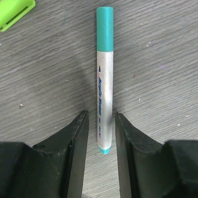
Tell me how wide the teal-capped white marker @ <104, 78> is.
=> 13 mm.
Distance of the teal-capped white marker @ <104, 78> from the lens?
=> 130 mm.
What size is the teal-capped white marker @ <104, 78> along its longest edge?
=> 125 mm.
